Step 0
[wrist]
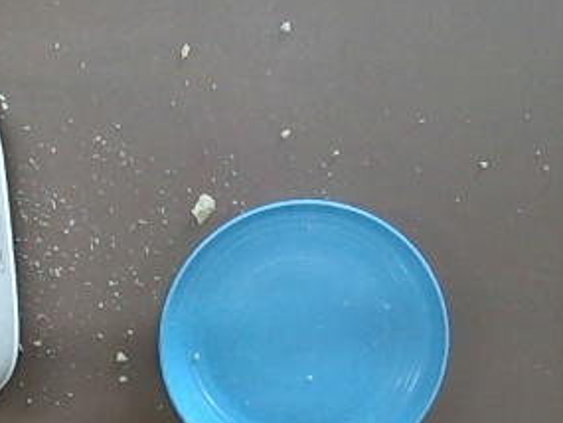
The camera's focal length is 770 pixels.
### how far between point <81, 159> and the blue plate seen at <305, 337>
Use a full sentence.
The blue plate seen at <305, 337> lies at a distance from point <81, 159> of about 19.9 cm.

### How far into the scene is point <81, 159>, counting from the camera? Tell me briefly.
The camera is separated from point <81, 159> by 52.4 cm.

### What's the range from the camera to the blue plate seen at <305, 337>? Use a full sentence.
In this image, the depth of the blue plate seen at <305, 337> is roughly 54.1 cm.

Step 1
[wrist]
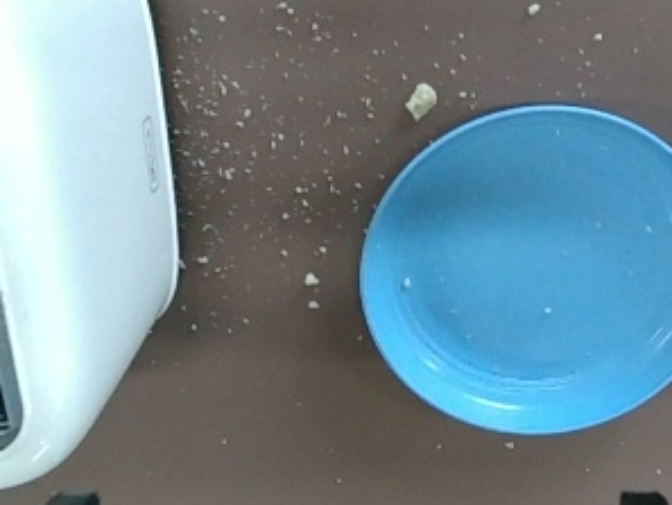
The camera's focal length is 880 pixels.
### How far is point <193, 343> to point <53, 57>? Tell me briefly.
Going straight from point <193, 343> to point <53, 57> covers 23.5 cm.

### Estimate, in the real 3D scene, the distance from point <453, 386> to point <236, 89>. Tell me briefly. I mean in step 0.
Going straight from point <453, 386> to point <236, 89> covers 26.0 cm.

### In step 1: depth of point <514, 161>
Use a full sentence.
The distance between the camera and point <514, 161> comes out to 45.7 cm.

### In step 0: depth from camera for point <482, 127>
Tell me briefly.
The image puts point <482, 127> at a depth of 54.9 cm.

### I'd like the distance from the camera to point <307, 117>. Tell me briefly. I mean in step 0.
By my estimate, point <307, 117> is 53.7 cm from the camera.

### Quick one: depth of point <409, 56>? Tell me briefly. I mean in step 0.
The camera is separated from point <409, 56> by 54.1 cm.

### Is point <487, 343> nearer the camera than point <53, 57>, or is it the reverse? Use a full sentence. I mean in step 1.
Weighing point <487, 343> against point <53, 57> for camera distance, the nearer is point <53, 57>.

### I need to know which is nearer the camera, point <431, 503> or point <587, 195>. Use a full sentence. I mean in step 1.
Point <431, 503> and point <587, 195> differ in depth, and the closer of them is point <587, 195>.

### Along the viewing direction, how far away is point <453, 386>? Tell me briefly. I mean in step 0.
Along the camera's viewing axis, point <453, 386> is 55.9 cm out.

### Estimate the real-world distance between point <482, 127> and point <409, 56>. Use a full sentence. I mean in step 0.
Point <409, 56> lies at a distance from point <482, 127> of about 6.9 cm.

